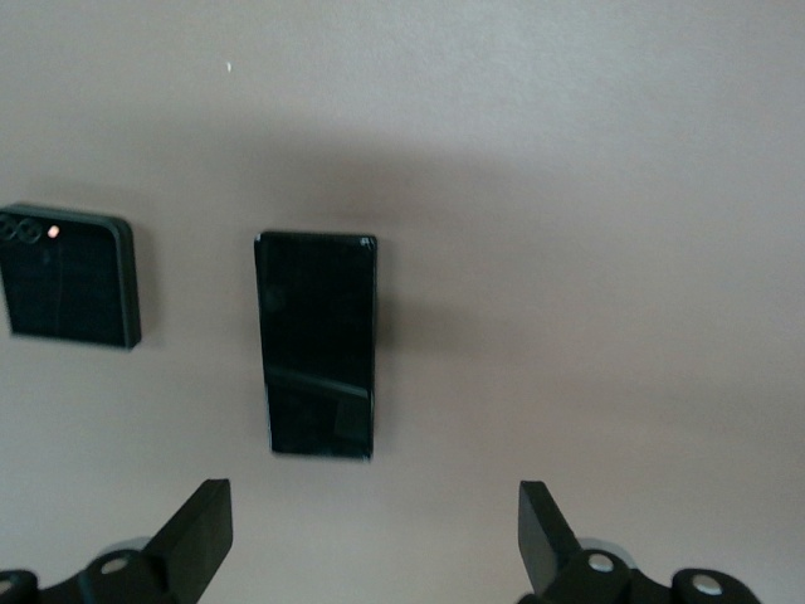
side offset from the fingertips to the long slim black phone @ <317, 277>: 1.7 in left
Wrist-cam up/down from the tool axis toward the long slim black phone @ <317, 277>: up
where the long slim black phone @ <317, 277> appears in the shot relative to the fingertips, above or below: above
